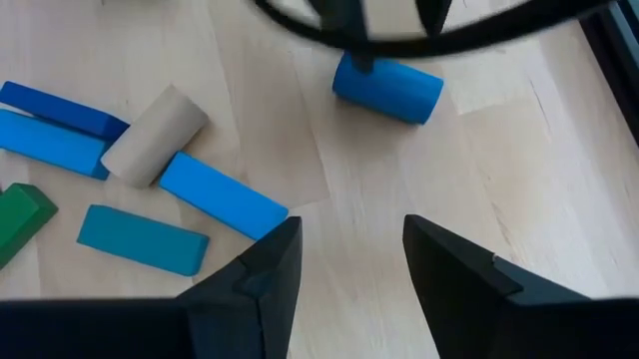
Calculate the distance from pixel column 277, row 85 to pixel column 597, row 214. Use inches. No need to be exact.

9

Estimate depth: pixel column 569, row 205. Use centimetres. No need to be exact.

20

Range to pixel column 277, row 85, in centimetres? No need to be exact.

22

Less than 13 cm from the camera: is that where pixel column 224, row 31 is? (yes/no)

No.

